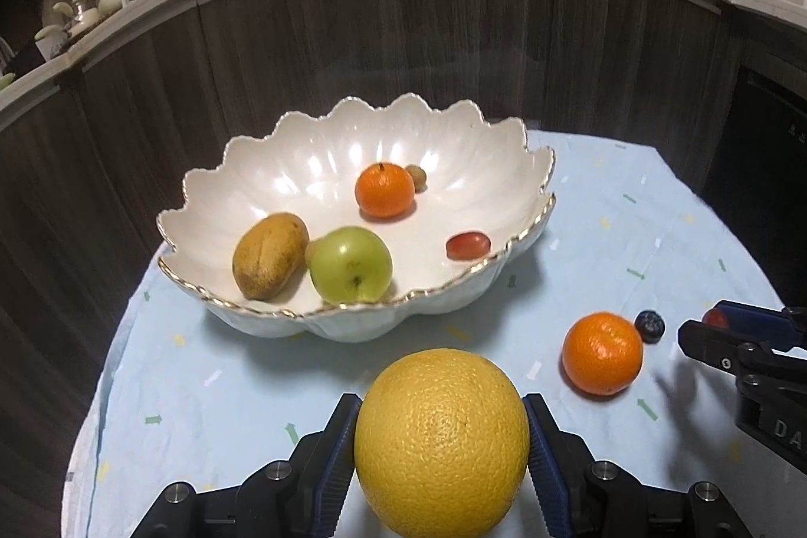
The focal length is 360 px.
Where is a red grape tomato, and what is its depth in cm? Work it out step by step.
Pixel: (468, 245)
Edges: (446, 251), (490, 242)
Size in pixels = √((490 - 446)² + (251 - 242)²) = 45 px
Real size ≈ 3.0 cm
Distance = focal length · real size / size in pixels = 360 · 3.0 / 45 = 24.0 cm
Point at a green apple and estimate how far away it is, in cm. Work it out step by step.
Pixel: (351, 265)
Edges: (307, 266), (392, 264)
Size in pixels = √((392 - 307)² + (266 - 264)²) = 85 px
Real size ≈ 4.9 cm
Distance = focal length · real size / size in pixels = 360 · 4.9 / 85 = 20.8 cm
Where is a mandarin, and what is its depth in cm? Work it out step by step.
Pixel: (385, 190)
Edges: (354, 191), (415, 191)
Size in pixels = 415 - 354 = 61 px
Real size ≈ 4.7 cm
Distance = focal length · real size / size in pixels = 360 · 4.7 / 61 = 27.7 cm
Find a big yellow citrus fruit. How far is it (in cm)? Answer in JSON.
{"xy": [441, 448], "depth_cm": 8.3}
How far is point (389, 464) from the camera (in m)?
0.08
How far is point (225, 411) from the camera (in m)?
0.18
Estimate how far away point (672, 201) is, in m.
0.30
